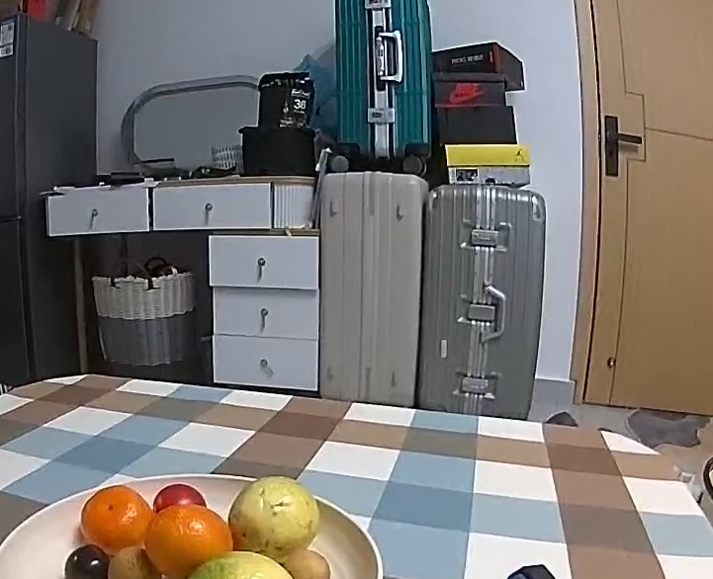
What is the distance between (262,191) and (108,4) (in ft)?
4.46

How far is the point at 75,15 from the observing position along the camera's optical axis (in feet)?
7.76

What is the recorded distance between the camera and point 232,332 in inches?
79.57

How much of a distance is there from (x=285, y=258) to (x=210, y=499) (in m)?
1.60

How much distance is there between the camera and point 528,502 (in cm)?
43.9

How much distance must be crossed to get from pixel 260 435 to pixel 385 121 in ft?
4.97

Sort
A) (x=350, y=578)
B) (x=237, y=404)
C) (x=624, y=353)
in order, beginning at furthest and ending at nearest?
1. (x=624, y=353)
2. (x=237, y=404)
3. (x=350, y=578)

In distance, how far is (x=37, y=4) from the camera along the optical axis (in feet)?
7.61

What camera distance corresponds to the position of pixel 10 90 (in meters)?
1.96

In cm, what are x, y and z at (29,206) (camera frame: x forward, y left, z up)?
(204.1, 120.5, 35.5)

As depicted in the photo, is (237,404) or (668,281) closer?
(237,404)

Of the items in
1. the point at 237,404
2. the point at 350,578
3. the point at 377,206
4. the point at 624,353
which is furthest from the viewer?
the point at 624,353

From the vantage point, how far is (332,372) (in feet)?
6.51

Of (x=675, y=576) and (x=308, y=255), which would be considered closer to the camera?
(x=675, y=576)

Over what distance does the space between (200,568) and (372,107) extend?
1.81 meters

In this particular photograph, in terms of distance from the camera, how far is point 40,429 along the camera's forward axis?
1.724 feet

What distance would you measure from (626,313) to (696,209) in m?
0.55

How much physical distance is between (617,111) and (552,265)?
27.78 inches

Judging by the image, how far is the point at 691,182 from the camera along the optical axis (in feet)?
7.30

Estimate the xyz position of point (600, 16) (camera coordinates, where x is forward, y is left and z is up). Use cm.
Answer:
(218.6, -103.3, 115.2)

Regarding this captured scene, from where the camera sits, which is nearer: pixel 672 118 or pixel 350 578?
pixel 350 578

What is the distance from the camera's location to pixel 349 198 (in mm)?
1895

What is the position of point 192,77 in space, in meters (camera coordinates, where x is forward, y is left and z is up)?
(2.390, 0.648, 0.915)
